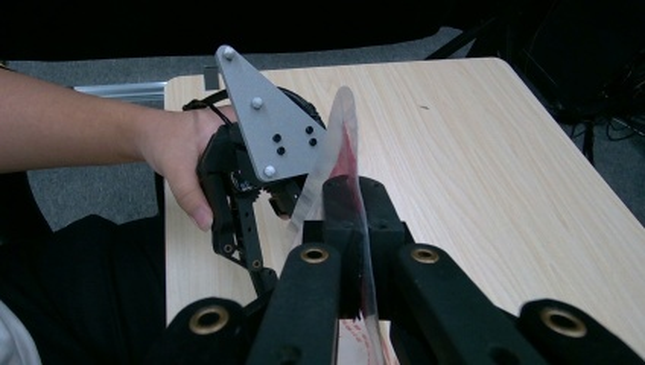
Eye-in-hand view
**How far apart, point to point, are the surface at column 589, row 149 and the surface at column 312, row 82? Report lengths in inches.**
55.0in

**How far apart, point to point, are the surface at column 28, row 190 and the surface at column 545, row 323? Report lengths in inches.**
20.8in

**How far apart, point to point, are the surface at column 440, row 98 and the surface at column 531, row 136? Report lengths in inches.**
5.9in

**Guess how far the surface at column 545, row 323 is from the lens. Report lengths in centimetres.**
5.4cm

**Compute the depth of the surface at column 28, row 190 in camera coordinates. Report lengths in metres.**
0.403m

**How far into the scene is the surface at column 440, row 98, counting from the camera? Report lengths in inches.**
20.7in

